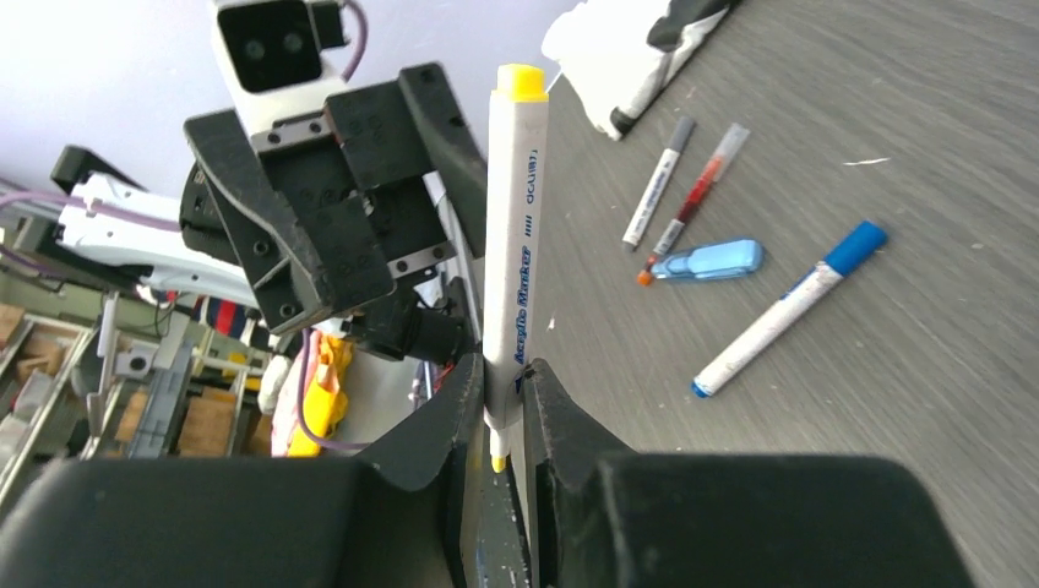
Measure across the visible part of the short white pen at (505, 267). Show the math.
Actual span ≈ 1.2 cm
Edges: (485, 267), (534, 269)
Apparent span = √((534 − 485)² + (269 − 267)²) = 49 px
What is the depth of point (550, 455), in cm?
7.7
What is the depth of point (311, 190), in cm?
24.9
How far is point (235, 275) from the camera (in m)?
0.513
